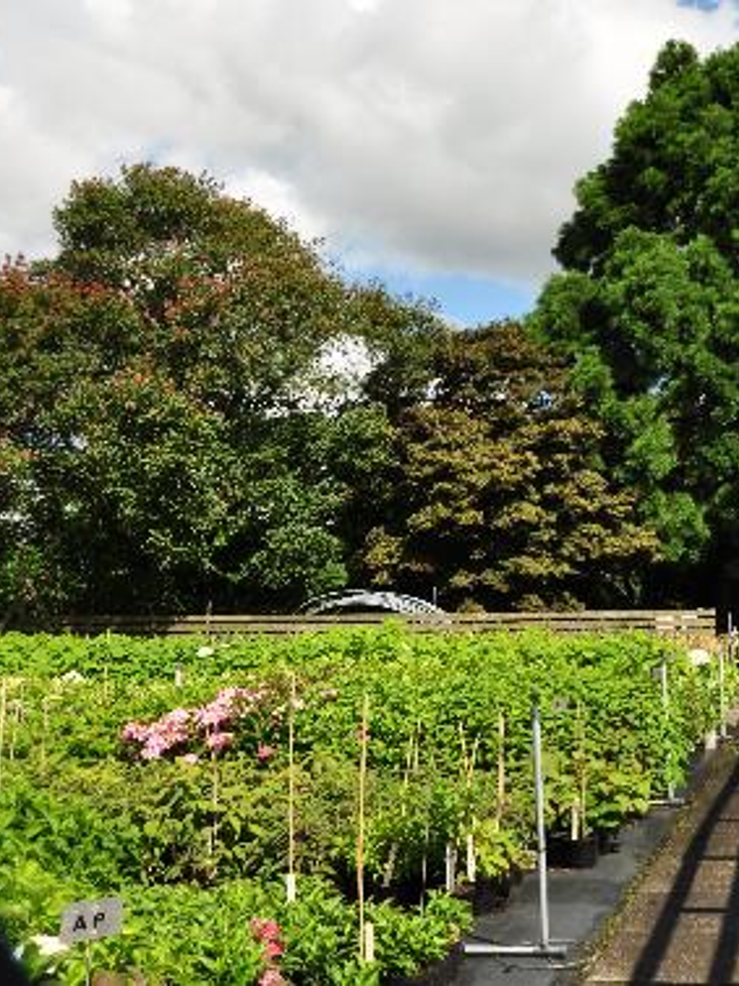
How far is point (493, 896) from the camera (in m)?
7.250
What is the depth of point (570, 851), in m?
8.352
